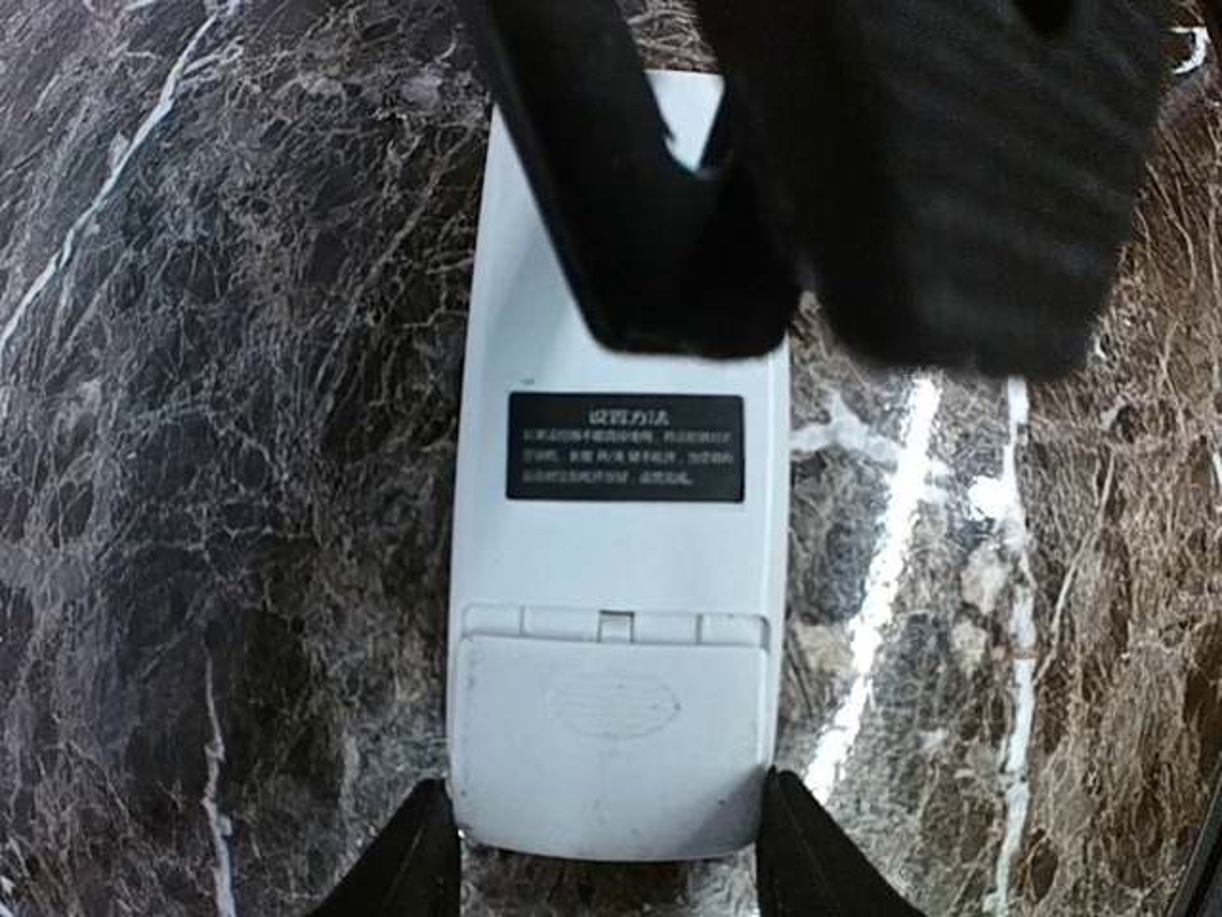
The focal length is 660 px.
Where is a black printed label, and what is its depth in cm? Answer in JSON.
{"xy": [579, 447], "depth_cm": 10.1}
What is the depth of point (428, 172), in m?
0.13
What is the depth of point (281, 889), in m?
0.11
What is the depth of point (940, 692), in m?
0.11
